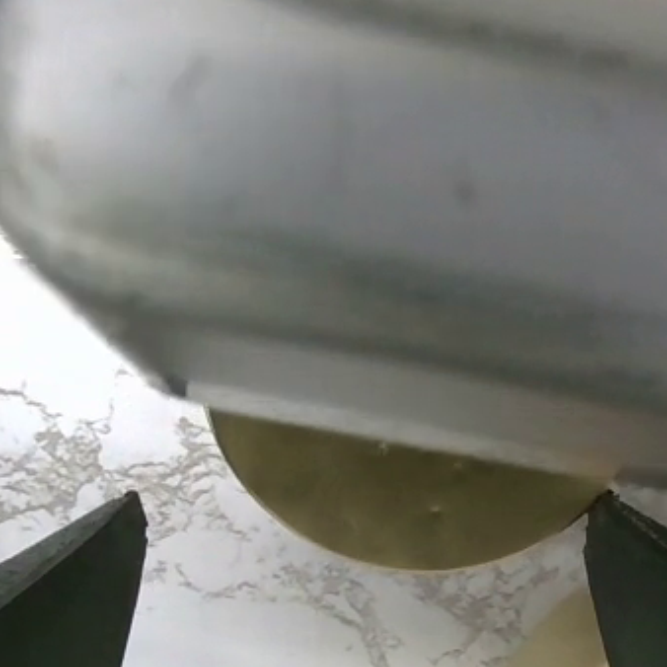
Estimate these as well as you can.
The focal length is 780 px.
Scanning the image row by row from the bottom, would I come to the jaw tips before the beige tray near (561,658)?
no
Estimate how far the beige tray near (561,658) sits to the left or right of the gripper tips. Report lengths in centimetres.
right: 5.0 centimetres
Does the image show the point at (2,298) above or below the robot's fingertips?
above
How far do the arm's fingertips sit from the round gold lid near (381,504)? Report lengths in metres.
about 0.008 metres
